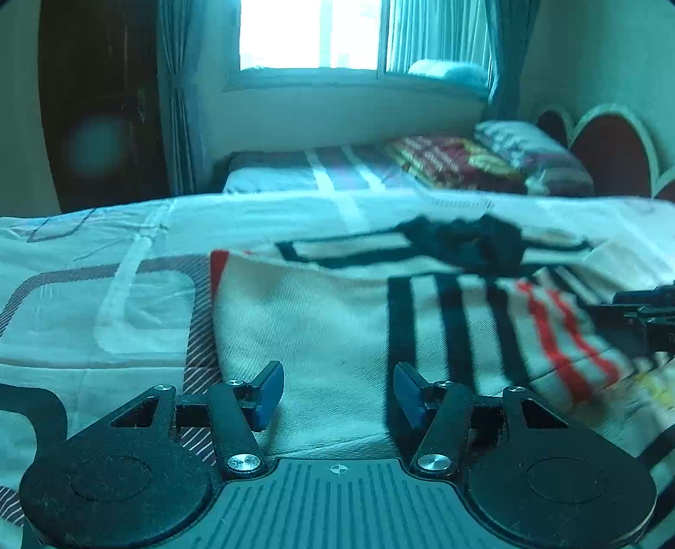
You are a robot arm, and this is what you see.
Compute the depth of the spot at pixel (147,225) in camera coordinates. Around 12.5 in
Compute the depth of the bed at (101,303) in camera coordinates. Around 8.6 in
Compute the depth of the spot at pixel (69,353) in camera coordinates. Around 6.8 in
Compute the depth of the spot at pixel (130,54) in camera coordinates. Around 46.4 in
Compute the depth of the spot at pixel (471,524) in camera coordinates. Around 1.7 in
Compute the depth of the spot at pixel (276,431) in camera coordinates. Around 5.4 in
